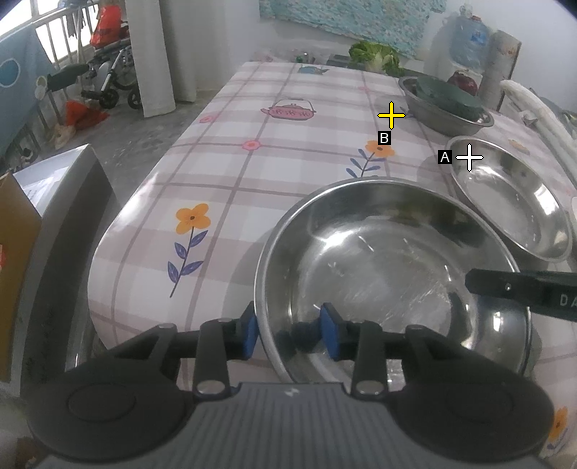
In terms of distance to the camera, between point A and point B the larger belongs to point B.
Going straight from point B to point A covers 13.8 centimeters.
